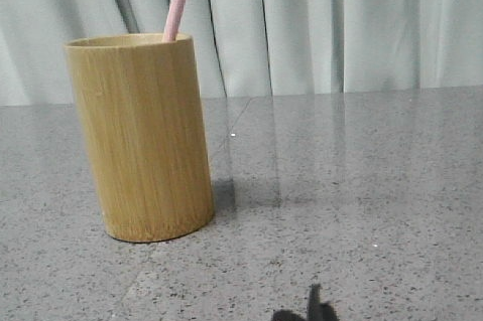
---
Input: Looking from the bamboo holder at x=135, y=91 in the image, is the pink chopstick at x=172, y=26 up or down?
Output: Up.
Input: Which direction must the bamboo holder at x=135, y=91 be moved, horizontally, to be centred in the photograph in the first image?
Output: Right.
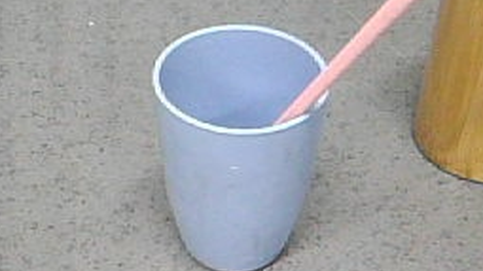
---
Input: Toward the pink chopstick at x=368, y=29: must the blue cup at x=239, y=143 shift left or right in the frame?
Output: Right.
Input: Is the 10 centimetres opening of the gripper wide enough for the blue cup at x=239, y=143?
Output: Yes.
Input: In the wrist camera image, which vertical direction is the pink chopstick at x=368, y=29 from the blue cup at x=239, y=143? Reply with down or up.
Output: Up.
